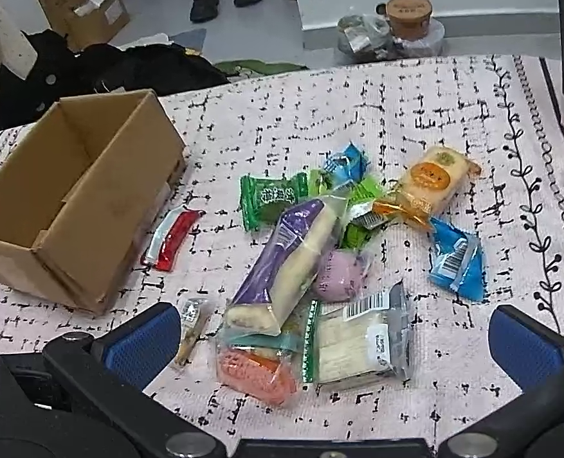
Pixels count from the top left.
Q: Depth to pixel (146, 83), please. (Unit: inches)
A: 48.6 inches
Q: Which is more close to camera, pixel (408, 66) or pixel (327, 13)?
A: pixel (408, 66)
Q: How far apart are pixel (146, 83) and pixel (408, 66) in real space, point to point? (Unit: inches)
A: 35.8 inches
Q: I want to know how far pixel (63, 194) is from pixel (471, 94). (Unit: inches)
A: 18.7 inches
